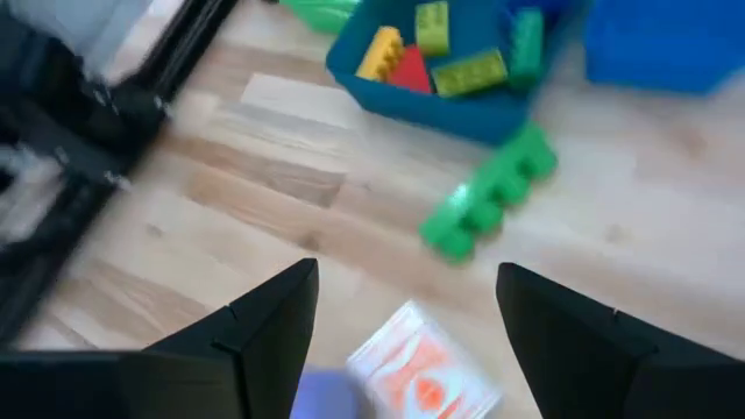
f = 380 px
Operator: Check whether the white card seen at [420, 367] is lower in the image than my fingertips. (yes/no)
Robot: Yes
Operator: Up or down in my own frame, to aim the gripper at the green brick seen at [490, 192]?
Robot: down
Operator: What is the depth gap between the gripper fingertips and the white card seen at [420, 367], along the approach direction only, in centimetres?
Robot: 11.8
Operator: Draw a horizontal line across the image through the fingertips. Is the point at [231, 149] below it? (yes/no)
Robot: No
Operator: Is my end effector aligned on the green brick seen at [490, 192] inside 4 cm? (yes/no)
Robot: No
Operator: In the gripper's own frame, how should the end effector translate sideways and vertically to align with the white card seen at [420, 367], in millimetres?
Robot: right: 23 / down: 144
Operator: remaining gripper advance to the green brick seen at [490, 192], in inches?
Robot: 7.3
